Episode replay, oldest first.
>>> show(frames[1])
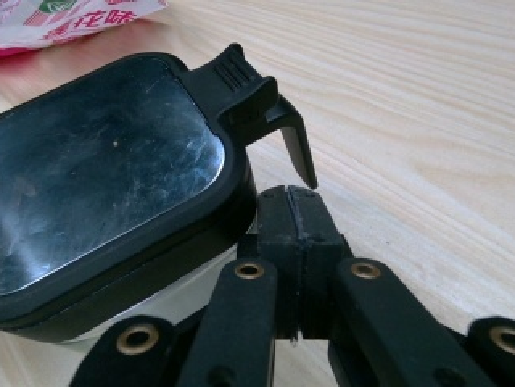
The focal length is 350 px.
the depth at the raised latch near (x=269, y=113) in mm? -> 115 mm
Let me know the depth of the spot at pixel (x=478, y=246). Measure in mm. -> 151 mm
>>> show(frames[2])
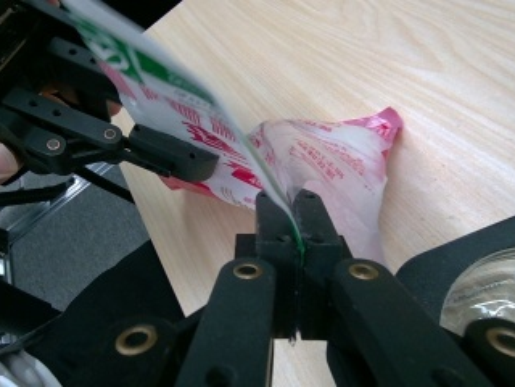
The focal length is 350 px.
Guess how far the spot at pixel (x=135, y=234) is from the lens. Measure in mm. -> 1111 mm
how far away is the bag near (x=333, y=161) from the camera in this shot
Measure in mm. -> 174 mm
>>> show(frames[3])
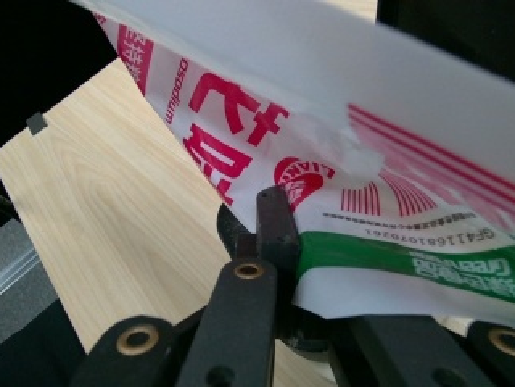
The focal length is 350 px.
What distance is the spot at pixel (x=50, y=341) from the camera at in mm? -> 327 mm
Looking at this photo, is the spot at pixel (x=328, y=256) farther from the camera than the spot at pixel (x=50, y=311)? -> no
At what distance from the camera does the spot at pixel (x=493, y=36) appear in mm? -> 94 mm
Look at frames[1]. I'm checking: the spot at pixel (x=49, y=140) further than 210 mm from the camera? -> no
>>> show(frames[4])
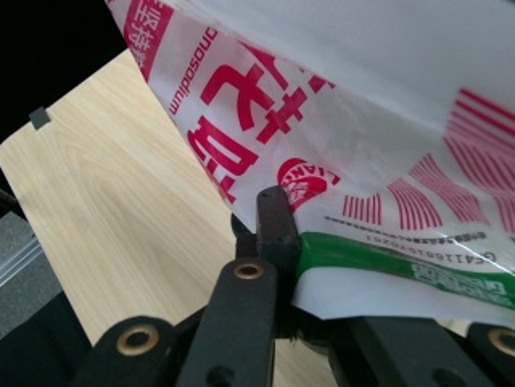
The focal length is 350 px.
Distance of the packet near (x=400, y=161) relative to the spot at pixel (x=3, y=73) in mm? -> 980 mm
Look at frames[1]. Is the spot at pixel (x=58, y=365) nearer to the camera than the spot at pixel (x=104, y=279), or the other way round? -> the spot at pixel (x=104, y=279)
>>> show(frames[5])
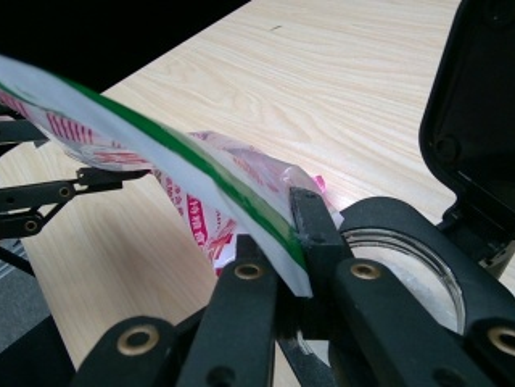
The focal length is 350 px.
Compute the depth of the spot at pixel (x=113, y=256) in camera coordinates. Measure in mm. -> 272 mm
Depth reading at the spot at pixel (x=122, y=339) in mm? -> 56 mm
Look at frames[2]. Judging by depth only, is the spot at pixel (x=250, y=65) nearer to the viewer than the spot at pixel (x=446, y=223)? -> no
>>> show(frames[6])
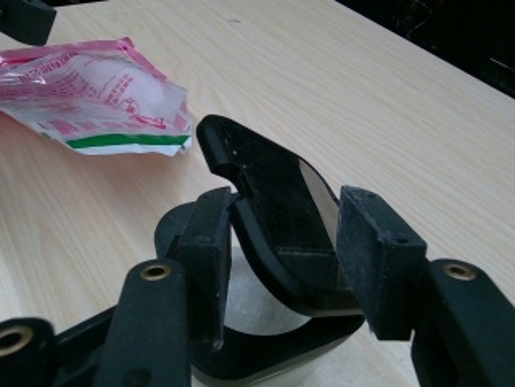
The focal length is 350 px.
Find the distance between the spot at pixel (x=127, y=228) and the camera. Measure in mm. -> 235 mm
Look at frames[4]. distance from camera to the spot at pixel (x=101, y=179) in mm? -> 319 mm
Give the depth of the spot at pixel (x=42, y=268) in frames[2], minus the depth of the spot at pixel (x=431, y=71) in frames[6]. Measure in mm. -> 754 mm
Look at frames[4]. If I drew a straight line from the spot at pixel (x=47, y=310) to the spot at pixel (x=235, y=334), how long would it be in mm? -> 381 mm
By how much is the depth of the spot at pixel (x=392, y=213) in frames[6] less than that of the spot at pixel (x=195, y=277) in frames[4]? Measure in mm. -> 141 mm
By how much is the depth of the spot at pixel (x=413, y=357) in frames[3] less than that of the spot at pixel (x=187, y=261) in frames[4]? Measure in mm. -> 181 mm
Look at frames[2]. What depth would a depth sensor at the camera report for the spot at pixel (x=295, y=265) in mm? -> 81 mm
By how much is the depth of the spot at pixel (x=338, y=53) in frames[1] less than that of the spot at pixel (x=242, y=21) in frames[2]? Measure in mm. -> 108 mm
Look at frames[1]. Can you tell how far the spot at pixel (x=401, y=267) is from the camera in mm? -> 151 mm
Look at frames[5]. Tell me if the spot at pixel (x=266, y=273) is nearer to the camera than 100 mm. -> yes
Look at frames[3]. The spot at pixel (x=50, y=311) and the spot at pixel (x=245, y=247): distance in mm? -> 350 mm
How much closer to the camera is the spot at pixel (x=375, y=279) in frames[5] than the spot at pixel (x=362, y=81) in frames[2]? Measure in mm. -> 190 mm
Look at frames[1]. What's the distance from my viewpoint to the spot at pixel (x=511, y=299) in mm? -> 137 mm
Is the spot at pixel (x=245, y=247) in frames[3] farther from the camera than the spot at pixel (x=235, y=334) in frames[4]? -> yes
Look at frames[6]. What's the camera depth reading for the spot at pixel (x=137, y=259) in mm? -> 221 mm
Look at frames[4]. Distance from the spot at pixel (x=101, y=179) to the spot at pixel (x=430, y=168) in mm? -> 303 mm
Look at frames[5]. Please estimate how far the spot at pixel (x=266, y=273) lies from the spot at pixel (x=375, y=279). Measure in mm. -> 22 mm
